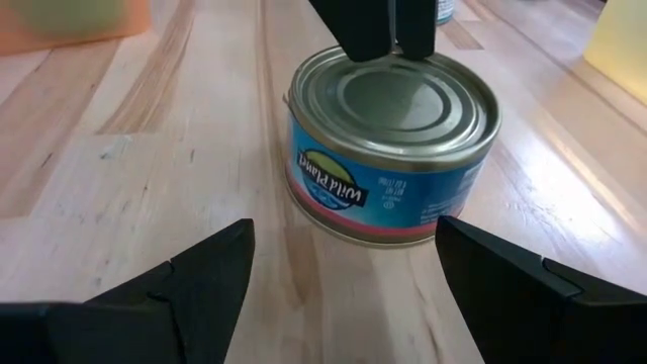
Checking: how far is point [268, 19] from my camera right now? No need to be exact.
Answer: The depth of point [268, 19] is 265 millimeters.
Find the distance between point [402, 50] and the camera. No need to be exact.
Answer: The camera sees point [402, 50] at a depth of 145 millimeters.
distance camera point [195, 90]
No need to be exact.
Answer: In this image, the depth of point [195, 90] is roughly 193 millimeters.
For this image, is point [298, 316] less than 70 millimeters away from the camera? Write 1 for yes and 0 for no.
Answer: 0
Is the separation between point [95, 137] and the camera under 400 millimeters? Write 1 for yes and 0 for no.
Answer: 1
